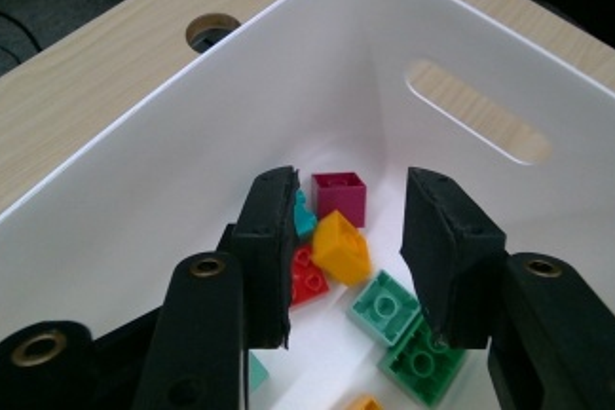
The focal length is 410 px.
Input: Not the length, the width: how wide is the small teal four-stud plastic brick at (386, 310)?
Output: About 3.2 centimetres.
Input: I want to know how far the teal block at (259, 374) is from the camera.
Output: About 20.8 centimetres.
